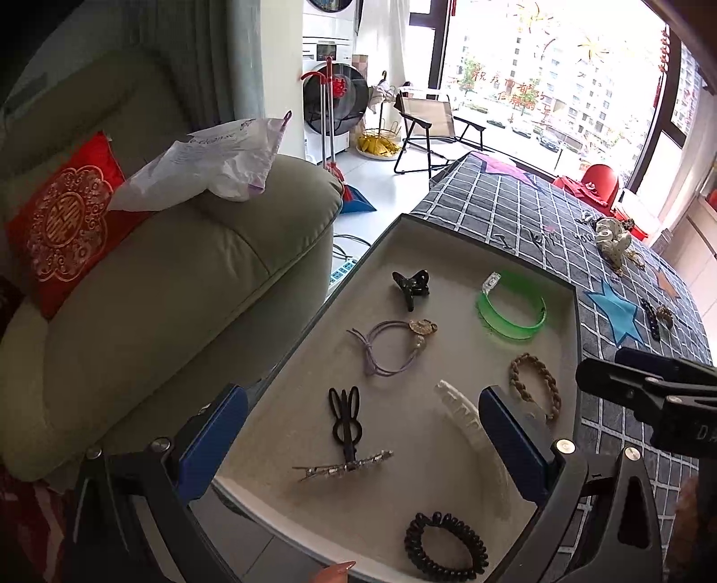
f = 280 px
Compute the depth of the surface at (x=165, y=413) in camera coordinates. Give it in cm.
39.7
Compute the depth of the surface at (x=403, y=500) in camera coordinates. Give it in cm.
14.3
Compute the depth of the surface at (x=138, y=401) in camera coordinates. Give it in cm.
33.8
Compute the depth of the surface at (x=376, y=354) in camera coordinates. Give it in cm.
20.9
